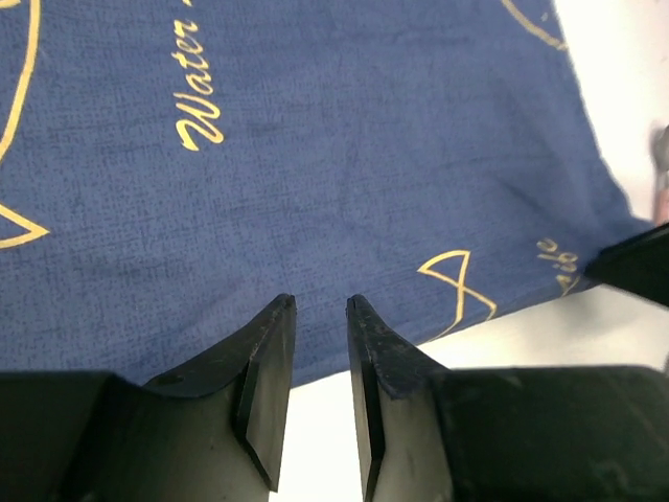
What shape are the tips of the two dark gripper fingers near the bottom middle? They narrow upward into slim, tapered tips.
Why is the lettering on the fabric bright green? It isn't green; it's yellowish gold.
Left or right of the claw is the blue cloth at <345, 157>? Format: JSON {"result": "right"}
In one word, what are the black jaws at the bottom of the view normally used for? Gripping
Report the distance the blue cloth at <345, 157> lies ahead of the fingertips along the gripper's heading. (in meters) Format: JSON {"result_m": 0.137}
